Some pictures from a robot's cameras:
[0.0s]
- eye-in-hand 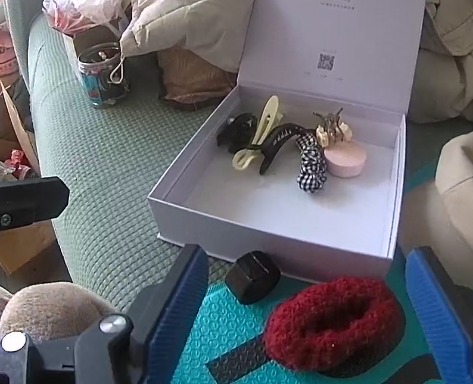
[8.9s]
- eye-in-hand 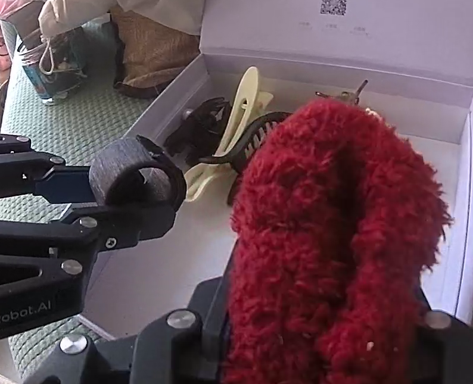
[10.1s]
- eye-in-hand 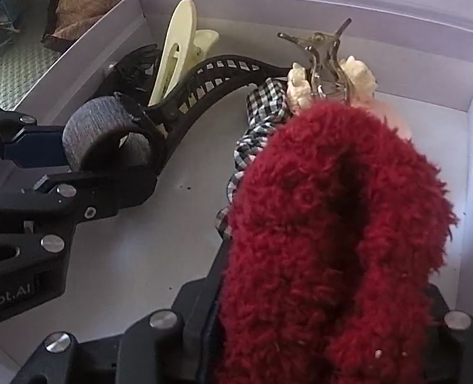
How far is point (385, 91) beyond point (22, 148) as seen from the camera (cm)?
Something like 5.5 centimetres.
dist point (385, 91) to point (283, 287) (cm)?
Just about 15.9 centimetres.
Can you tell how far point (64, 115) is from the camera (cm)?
Somewhere near 19.2 centimetres.
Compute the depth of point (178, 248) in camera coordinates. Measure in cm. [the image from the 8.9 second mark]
About 24.8 centimetres from the camera.
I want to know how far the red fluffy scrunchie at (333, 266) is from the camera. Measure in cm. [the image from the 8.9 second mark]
It's roughly 8.2 centimetres from the lens.
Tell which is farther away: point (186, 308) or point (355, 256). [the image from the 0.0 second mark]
Point (355, 256), by depth.
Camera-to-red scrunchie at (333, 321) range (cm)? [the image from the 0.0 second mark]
Its depth is about 25.9 centimetres.
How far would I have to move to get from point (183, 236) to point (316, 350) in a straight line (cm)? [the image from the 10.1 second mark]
About 10.6 centimetres, straight-line.
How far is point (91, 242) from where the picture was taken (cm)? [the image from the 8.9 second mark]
It's roughly 13.0 centimetres from the lens.
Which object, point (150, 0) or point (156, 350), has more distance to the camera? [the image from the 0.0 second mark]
Point (150, 0) is further away.
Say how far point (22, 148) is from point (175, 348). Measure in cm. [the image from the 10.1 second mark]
Best guess: 11.2 centimetres.
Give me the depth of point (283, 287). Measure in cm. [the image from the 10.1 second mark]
Approximately 8.0 centimetres.
